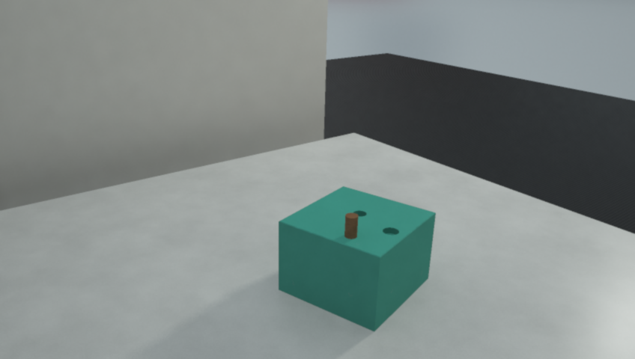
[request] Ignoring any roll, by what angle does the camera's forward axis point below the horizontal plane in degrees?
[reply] 22 degrees
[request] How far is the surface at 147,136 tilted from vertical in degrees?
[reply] 0 degrees
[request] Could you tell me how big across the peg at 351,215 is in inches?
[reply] 0.3 inches
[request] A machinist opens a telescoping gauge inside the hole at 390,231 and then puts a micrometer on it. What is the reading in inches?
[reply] 0.4 inches
